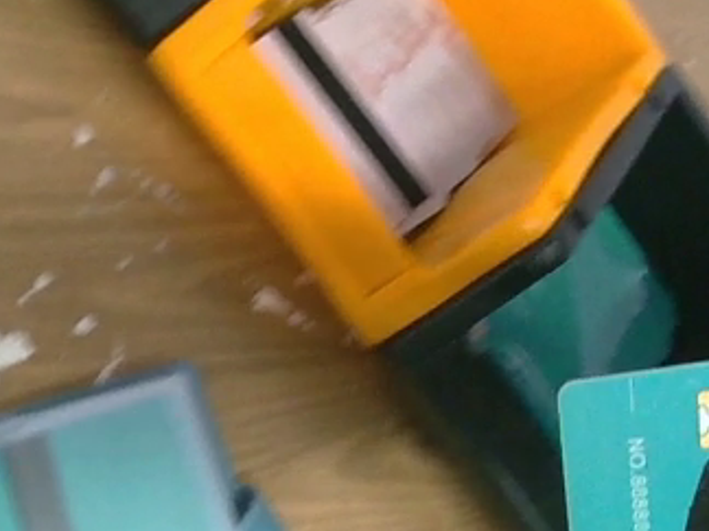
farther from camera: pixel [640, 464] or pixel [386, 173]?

pixel [386, 173]

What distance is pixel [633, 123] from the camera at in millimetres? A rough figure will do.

~330 mm

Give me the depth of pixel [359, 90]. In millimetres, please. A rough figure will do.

~328 mm

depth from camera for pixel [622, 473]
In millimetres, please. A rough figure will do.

~157 mm

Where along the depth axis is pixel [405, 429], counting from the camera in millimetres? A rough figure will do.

~317 mm

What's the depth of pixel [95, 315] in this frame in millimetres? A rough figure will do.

~256 mm

